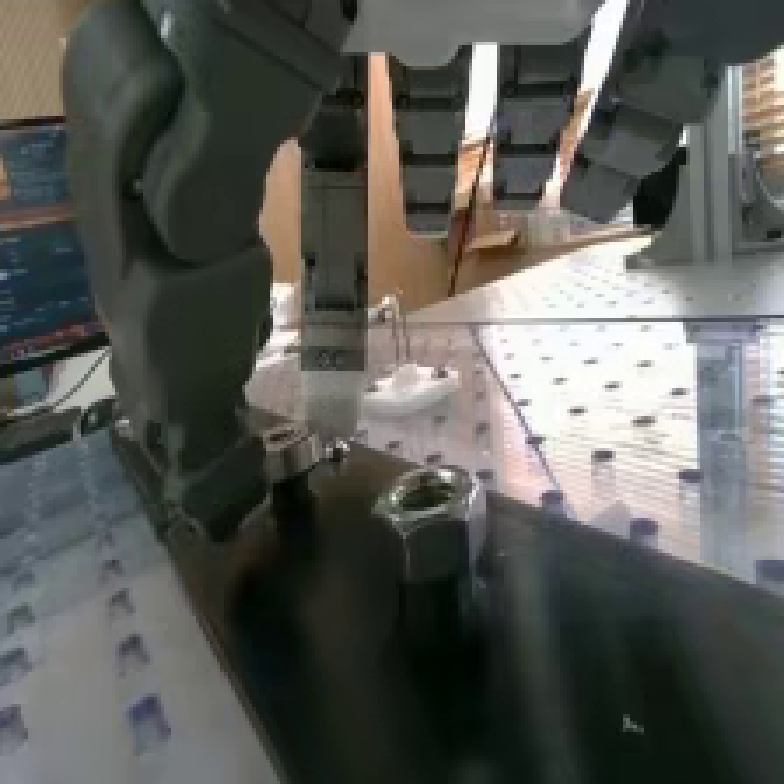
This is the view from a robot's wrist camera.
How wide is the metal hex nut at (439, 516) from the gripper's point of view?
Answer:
Roughly 1.5 centimetres.
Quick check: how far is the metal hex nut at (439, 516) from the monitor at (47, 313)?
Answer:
Roughly 100.1 centimetres.
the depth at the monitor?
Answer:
Roughly 84.8 centimetres.
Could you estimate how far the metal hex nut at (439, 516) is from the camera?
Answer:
Roughly 8.1 centimetres.
